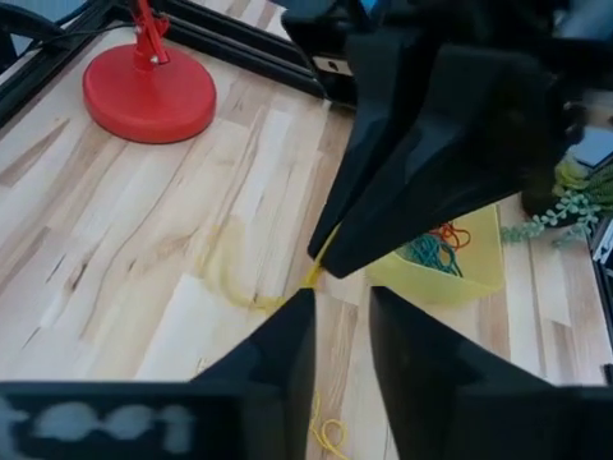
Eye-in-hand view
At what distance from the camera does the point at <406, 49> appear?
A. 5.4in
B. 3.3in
A
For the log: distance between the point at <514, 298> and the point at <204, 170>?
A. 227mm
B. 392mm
B
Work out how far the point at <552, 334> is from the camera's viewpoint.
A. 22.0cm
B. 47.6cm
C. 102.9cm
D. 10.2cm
B
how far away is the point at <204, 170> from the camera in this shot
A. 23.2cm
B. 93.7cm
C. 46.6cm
C
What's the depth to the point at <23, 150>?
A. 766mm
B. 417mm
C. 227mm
B
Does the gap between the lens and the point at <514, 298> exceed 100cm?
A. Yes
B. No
B
